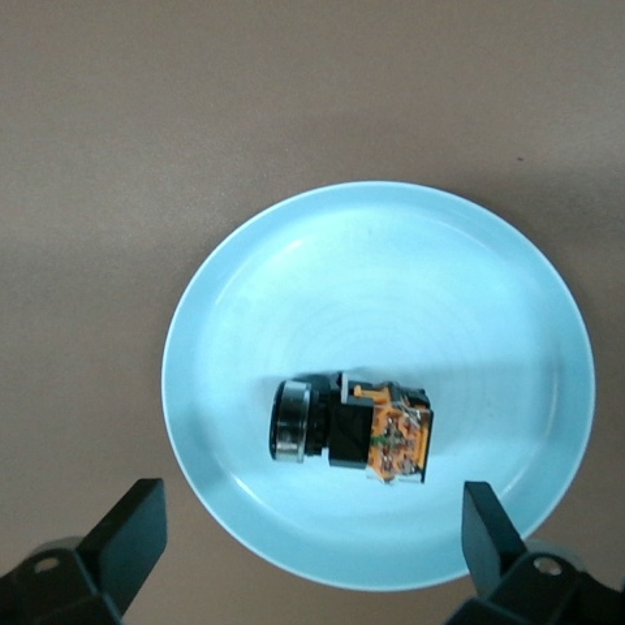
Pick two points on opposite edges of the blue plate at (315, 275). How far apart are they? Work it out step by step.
Real size ≈ 18.8 cm
Opposite edges: (198, 495), (557, 274)
Size in the image = sqrt((557 - 198)^2 + (495 - 274)^2) = 422 px
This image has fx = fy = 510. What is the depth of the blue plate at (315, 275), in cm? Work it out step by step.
Distance = focal length * real size / size in the image = 510 * 18.8 / 422 = 22.7 cm
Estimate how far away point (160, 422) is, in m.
0.25
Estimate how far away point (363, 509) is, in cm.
24.6
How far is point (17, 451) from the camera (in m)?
0.26
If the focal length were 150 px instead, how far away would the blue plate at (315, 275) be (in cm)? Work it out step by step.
Distance = focal length * real size / size in the image = 150 * 18.8 / 422 = 6.7 cm
